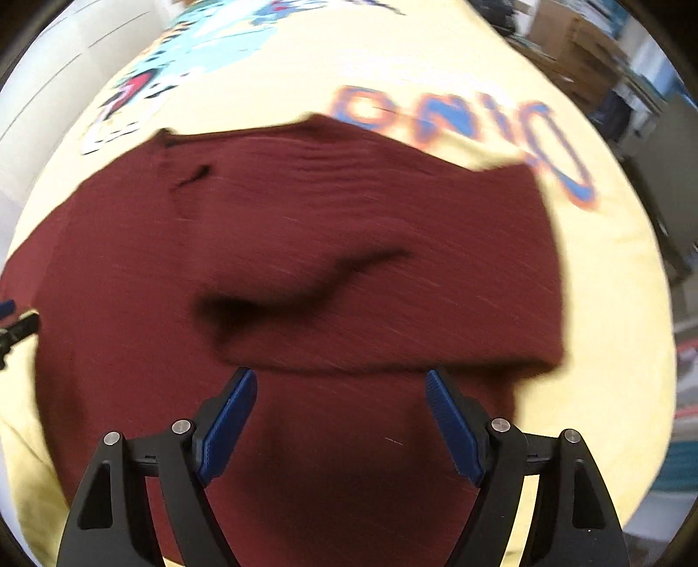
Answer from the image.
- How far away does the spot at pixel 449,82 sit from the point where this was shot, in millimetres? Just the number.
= 271
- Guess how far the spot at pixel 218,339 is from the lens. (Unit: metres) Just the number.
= 0.164
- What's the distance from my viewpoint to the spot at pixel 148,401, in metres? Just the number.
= 0.154
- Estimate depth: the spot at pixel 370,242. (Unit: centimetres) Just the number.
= 17.4
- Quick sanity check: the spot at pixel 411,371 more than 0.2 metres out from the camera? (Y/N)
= N
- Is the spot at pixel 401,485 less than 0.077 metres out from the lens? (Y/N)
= N
